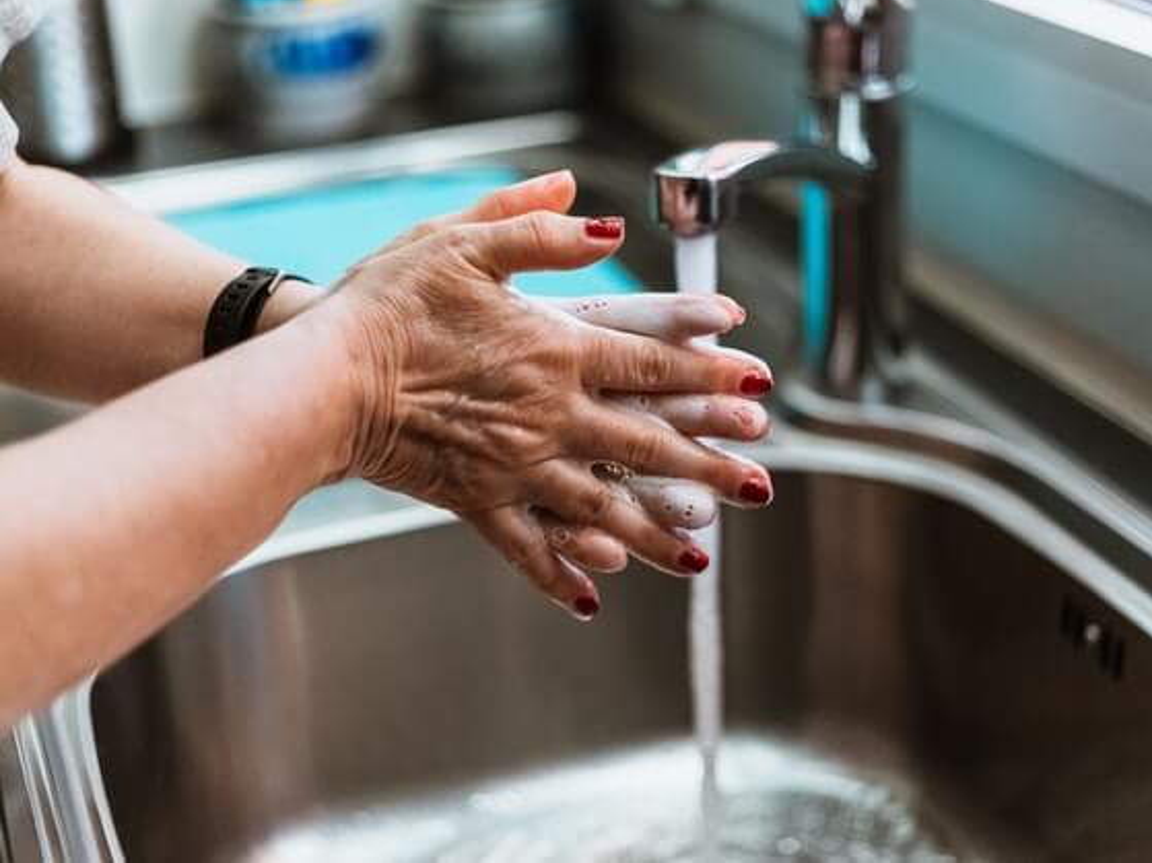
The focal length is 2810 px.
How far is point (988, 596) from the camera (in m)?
1.427
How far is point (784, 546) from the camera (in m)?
1.508
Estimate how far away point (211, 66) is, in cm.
195.7
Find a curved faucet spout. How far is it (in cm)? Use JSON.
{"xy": [734, 167], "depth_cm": 135.9}
